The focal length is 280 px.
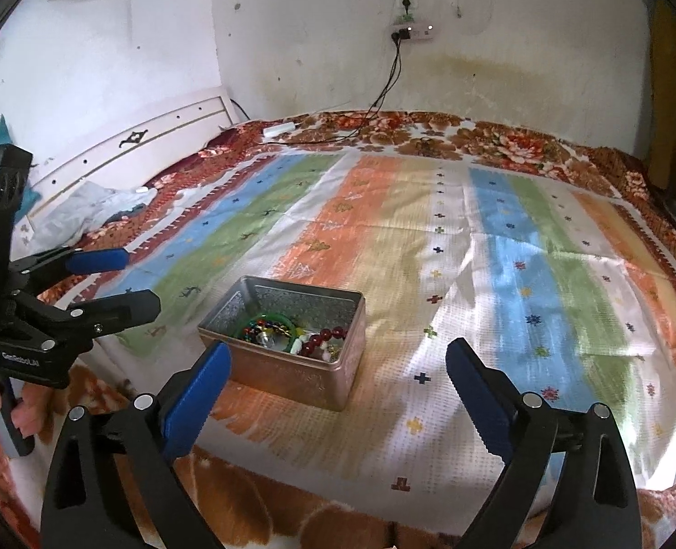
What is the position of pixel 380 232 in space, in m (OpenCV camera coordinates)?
(0.073, -0.072, 0.470)

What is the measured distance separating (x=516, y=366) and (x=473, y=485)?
0.143 metres

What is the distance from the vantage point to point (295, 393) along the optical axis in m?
0.233

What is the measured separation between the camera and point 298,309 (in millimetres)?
303

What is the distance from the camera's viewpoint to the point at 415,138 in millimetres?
892

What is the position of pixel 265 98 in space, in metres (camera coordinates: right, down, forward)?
(-0.363, -0.871, 1.161)

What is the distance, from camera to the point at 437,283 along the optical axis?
36.0 cm

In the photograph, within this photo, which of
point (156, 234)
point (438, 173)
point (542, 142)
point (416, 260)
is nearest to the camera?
point (416, 260)

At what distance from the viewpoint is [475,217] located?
483 millimetres

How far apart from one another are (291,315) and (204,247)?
0.272 meters

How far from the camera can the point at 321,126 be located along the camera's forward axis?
1065 mm

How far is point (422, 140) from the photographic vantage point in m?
0.878

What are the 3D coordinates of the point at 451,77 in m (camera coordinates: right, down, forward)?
(0.448, -0.777, 0.837)

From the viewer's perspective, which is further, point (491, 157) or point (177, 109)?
point (177, 109)

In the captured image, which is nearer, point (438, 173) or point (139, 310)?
point (139, 310)

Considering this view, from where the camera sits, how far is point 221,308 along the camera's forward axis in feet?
0.881

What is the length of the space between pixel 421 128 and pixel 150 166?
1077 mm

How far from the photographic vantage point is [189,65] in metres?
0.917

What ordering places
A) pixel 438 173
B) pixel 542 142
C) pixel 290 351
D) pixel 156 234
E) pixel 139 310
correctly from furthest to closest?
pixel 542 142
pixel 438 173
pixel 156 234
pixel 290 351
pixel 139 310

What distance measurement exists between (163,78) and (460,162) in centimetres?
126.1

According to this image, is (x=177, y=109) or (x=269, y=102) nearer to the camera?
(x=177, y=109)

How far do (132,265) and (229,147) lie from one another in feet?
2.565

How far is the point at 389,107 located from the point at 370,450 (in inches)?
47.23
